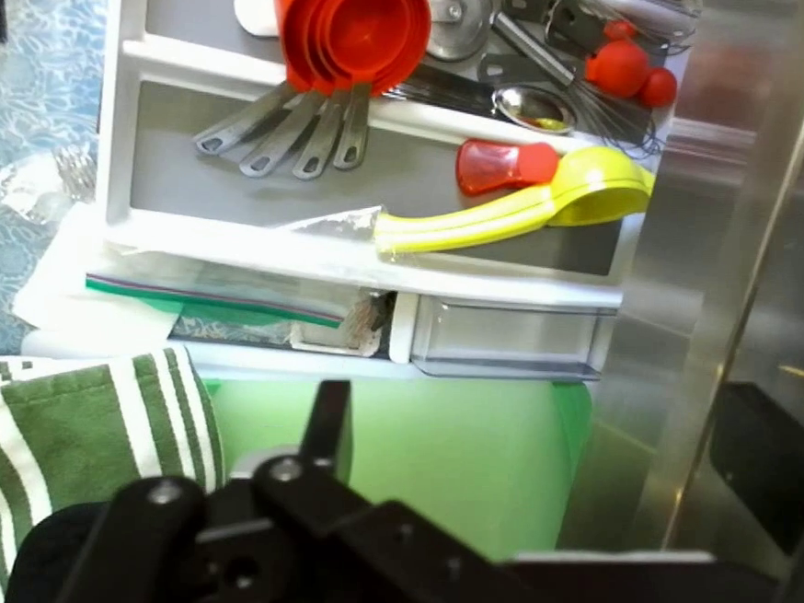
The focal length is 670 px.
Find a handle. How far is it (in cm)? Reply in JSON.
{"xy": [231, 130], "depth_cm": 44.2}
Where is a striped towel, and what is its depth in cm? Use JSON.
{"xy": [15, 445], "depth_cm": 37.3}
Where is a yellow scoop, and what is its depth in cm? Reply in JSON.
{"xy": [595, 191], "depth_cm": 48.8}
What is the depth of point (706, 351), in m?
0.251
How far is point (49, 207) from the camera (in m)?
0.424
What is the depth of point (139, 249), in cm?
41.7
